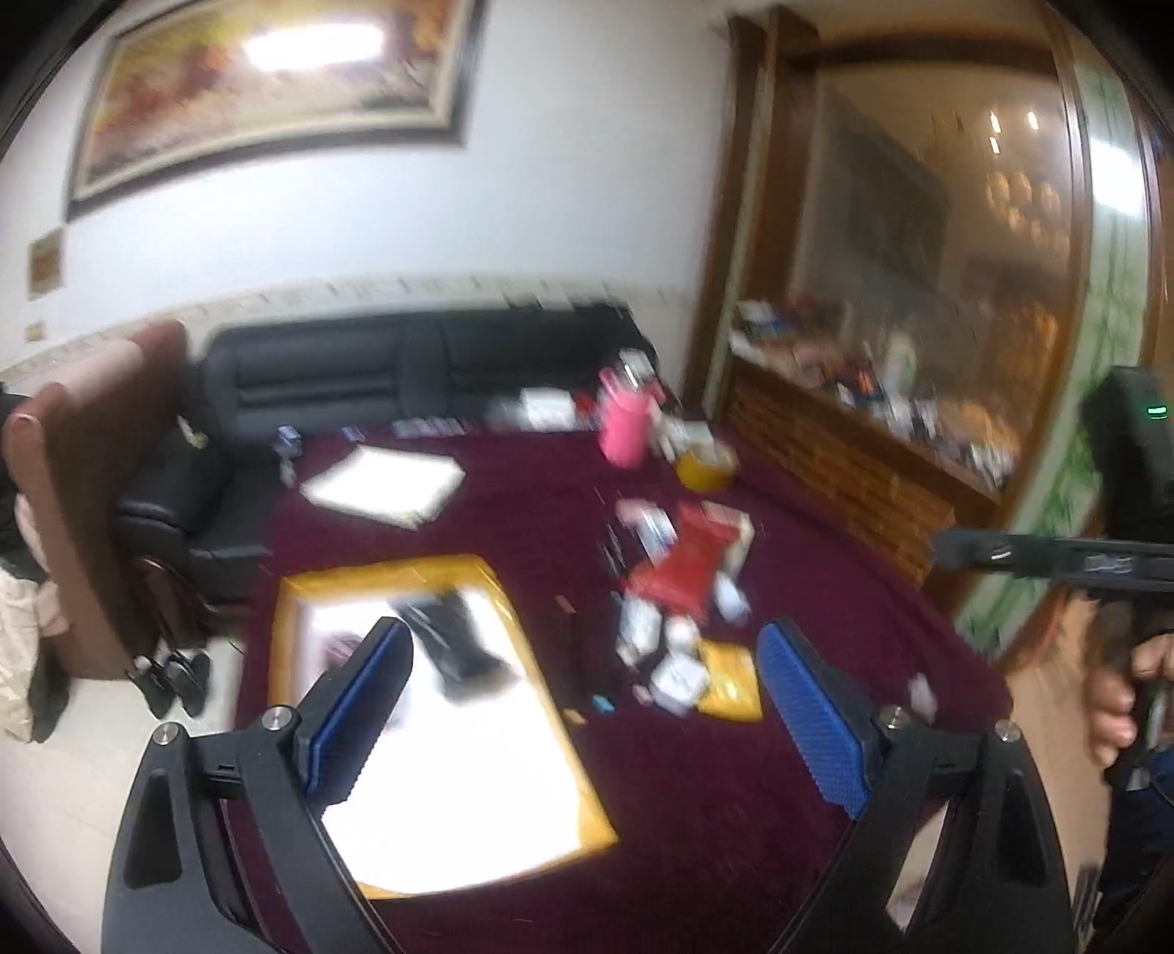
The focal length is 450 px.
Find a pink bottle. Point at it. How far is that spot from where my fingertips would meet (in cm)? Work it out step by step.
Where the fingertips would meet: pixel (585, 610), depth ≈ 13.1 cm
Pink bottle: pixel (625, 412), depth ≈ 75.8 cm
Ahead = object depth − fingertip depth = 75.8 − 13.1 = 62.7 cm
Right of the fingertips ≈ 6.7 cm
Down from the fingertips ≈ -17.3 cm
Distance = √(ahead² + right² + down²) = √(62.7² + 6.7² + (-17.3)²) = 65.4 cm
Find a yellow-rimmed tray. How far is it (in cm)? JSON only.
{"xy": [475, 789], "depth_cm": 29.0}
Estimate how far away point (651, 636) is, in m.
0.439
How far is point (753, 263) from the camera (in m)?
1.502
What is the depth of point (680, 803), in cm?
30.3
